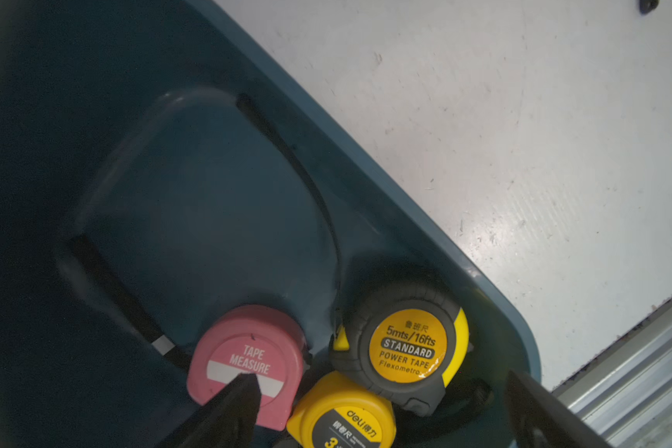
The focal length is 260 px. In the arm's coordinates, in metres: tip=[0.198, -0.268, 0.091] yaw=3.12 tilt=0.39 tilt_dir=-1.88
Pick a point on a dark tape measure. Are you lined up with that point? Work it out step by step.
Dark tape measure: at (399, 345)
Spot straight below the gripper: (355, 329)
Offset right in the picture: about 0.022 m
Offset up in the picture: about -0.008 m
Picture right, in the arm's axes = (cos(yaw), sin(yaw)) = (cos(3.12), sin(3.12)) = (-1.000, 0.022)
Picture up, in the arm's axes = (-sin(yaw), cos(yaw)) = (-0.022, -1.000)
Move = offset right * picture right + offset up * picture up = 0.022 * (-1.000, 0.022) + (-0.008) * (-0.022, -1.000) = (-0.022, 0.008) m
Target = tip + move = (0.198, -0.268) + (-0.022, 0.008) = (0.176, -0.260) m
Distance to move = sqrt((-0.022)^2 + 0.008^2) = 0.023 m
Lined up (within 0.02 m)? 0.023 >= 0.02, so no
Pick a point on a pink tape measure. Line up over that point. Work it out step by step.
Pink tape measure: at (255, 342)
Spot straight below the gripper: (355, 329)
Offset right in the picture: about -0.052 m
Offset up in the picture: about -0.011 m
Picture right, in the arm's axes = (cos(yaw), sin(yaw)) = (cos(3.12), sin(3.12)) = (-1.000, 0.022)
Picture up, in the arm's axes = (-sin(yaw), cos(yaw)) = (-0.022, -1.000)
Move = offset right * picture right + offset up * picture up = -0.052 * (-1.000, 0.022) + (-0.011) * (-0.022, -1.000) = (0.052, 0.010) m
Target = tip + move = (0.198, -0.268) + (0.052, 0.010) = (0.250, -0.258) m
Distance to move = sqrt(0.052^2 + 0.010^2) = 0.053 m
Lined up before moving (within 0.02 m)? 0.053 >= 0.02, so no
